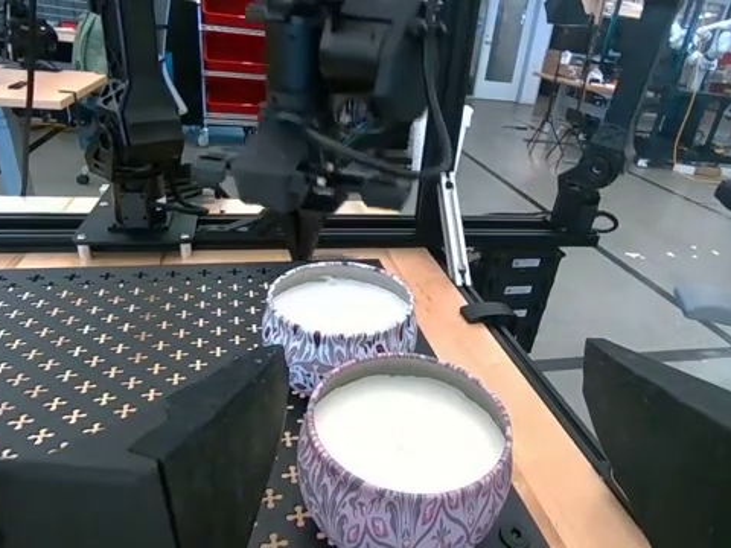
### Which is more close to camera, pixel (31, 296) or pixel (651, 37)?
Pixel (31, 296)

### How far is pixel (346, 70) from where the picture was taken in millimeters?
331 mm

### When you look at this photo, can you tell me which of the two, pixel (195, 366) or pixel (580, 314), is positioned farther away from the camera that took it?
Pixel (580, 314)

